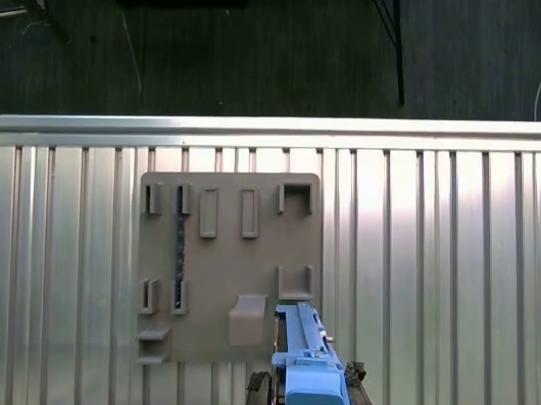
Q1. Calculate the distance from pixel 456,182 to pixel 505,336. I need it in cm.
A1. 18.9cm

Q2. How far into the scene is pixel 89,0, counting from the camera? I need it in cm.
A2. 133.9cm

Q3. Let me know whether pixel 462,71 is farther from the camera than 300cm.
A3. nope

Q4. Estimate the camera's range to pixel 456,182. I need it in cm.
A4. 47.2cm

